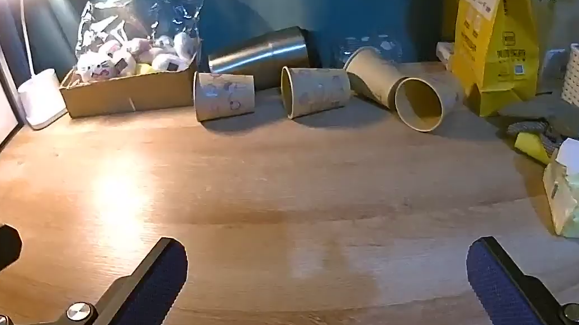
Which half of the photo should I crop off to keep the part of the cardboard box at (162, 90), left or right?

right

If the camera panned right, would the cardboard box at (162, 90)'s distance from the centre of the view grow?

yes

